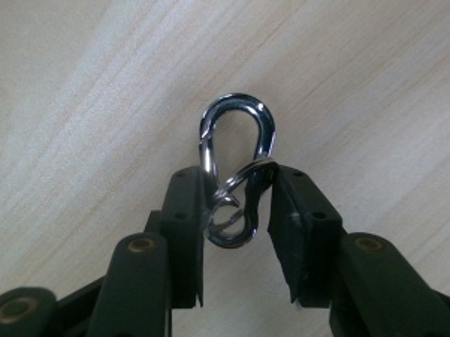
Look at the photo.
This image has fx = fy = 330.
> The shiny metal carabiner clip located at (256, 174) width? Answer in cm. Answer in JSON.
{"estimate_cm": 2}
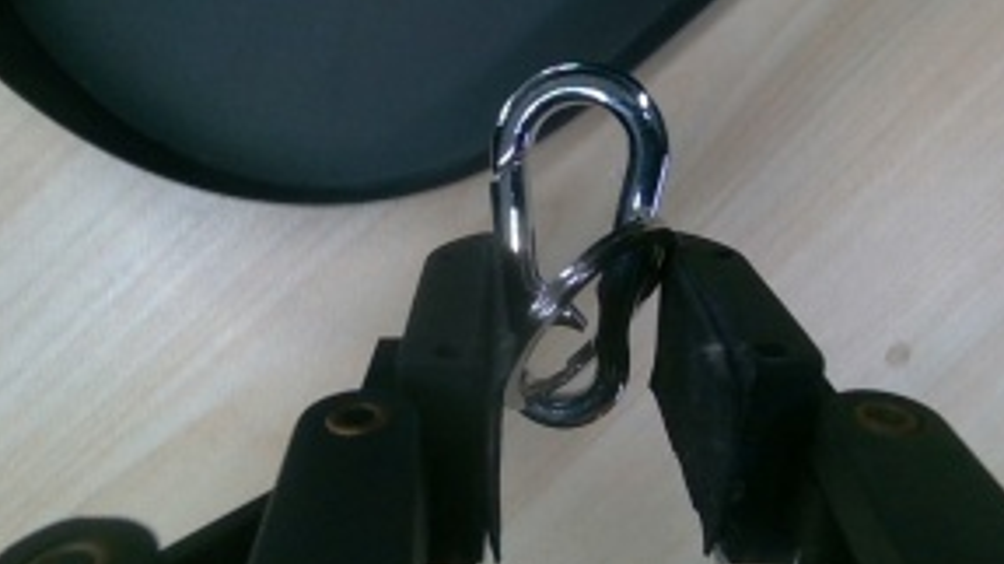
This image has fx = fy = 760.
> The metal carabiner located at (571, 85) width? Answer in cm. Answer in JSON.
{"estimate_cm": 2}
